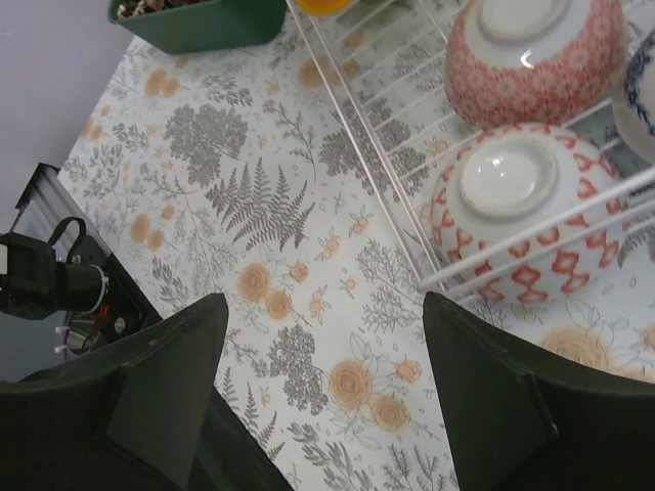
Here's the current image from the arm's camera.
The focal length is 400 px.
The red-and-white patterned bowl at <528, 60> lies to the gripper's right.
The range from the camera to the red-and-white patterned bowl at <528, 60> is 23.8cm.
